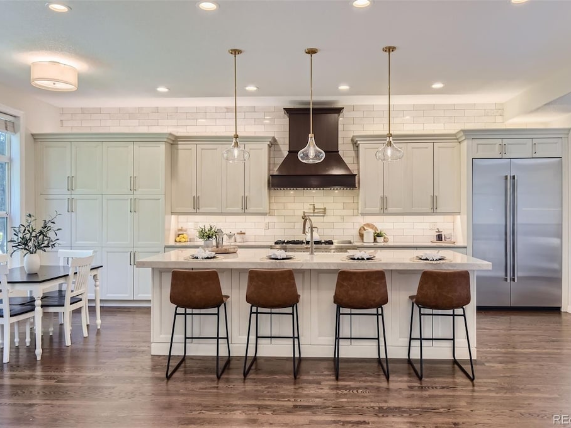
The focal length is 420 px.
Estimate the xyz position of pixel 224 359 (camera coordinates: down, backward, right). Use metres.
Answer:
(1.33, -3.88, -0.56)

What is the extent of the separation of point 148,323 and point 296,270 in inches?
91.7

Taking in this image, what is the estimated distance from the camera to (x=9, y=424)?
2.76 meters

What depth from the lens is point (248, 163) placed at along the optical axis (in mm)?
6187

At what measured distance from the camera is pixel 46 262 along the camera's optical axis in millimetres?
6186

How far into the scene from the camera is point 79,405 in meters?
3.02

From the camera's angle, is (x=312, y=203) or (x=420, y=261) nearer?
(x=420, y=261)

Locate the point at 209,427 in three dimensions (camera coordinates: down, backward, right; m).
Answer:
(1.34, -2.67, -0.48)

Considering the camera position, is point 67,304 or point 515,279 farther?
point 515,279

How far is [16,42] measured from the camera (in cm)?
408

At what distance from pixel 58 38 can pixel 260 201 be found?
125 inches

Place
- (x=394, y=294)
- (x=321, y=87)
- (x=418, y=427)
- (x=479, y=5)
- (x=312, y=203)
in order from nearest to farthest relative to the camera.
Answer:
(x=418, y=427)
(x=479, y=5)
(x=394, y=294)
(x=321, y=87)
(x=312, y=203)

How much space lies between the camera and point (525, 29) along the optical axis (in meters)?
3.61

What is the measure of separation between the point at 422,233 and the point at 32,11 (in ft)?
17.7

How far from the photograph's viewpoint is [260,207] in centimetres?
620

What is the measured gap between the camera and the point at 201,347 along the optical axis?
3.99m

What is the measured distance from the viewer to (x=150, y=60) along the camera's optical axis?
4.49 metres

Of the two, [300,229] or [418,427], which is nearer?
[418,427]

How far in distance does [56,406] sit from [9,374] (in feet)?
2.94

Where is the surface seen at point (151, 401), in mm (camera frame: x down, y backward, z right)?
(1347, -3048, -960)

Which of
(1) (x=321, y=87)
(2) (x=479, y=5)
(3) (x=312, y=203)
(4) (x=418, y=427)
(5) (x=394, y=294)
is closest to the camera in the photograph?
(4) (x=418, y=427)

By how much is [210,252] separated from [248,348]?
0.97m

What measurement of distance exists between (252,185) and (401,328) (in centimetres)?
319
